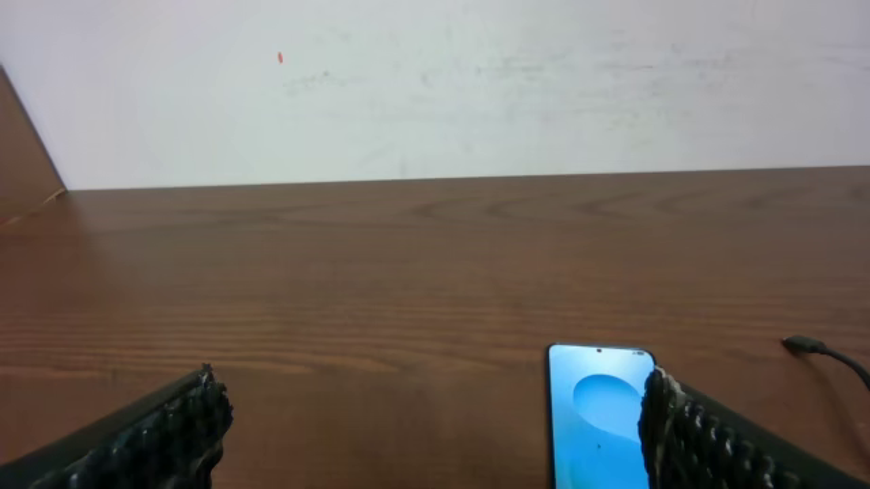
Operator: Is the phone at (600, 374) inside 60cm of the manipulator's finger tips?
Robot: yes
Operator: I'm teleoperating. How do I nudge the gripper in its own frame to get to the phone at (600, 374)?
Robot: 11.2cm to the right, then 14.1cm down, then 16.2cm forward
